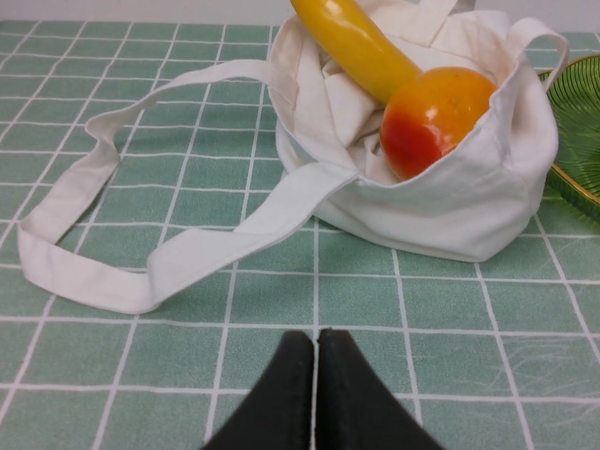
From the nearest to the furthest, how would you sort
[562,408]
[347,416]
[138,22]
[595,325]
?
[347,416] → [562,408] → [595,325] → [138,22]

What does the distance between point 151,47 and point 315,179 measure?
1.102 ft

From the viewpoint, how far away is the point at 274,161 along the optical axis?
1.341 feet

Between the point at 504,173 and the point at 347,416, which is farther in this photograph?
the point at 504,173

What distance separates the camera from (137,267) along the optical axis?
325mm

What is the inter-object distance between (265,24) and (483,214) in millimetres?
376

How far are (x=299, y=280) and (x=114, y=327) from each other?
0.102 metres

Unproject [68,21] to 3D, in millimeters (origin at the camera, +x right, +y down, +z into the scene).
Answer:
(-236, -207, 582)

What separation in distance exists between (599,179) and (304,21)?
0.764 ft

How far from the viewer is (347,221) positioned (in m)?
0.334

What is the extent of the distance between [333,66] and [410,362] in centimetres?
22.2

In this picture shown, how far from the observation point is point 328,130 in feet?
1.269

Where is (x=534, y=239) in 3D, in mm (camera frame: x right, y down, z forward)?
(146, 9, 351)

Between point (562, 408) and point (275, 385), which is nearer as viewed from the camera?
point (275, 385)

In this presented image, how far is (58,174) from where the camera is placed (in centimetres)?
39.0

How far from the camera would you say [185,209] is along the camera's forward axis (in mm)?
366

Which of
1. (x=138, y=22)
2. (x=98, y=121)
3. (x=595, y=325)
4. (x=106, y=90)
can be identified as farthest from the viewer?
(x=138, y=22)

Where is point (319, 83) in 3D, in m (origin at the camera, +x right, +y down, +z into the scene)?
(0.014, -0.101, 0.402)

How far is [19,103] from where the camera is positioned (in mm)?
459

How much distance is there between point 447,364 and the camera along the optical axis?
27.9 centimetres

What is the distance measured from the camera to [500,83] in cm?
35.5

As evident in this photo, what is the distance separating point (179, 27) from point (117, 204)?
0.282m

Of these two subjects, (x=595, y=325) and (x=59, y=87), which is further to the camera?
(x=59, y=87)
